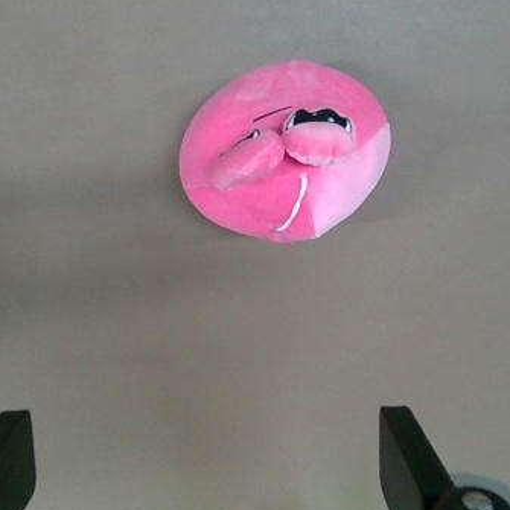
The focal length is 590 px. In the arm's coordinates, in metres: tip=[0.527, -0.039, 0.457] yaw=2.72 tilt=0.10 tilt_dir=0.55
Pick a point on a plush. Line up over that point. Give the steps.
Plush: at (288, 148)
Where the gripper would land: (249, 200)
Error right in the image ≈ 0.030 m
Error up in the image ≈ 0.045 m
Image right, in the arm's axes = (cos(yaw), sin(yaw)) = (cos(2.72), sin(2.72)) = (-0.912, 0.409)
Image up, in the arm's axes = (-sin(yaw), cos(yaw)) = (-0.409, -0.912)
Move = error right · image right + error up · image up = 0.030 · (-0.912, 0.409) + 0.045 · (-0.409, -0.912) = (-0.046, -0.029) m
New position = tip + move = (0.527, -0.039) + (-0.046, -0.029) = (0.481, -0.068) m
Length of the move = √((-0.046)² + (-0.029)²) = 0.054 m
Lined up to begin with (within 0.02 m)? 0.054 ≥ 0.02, so no
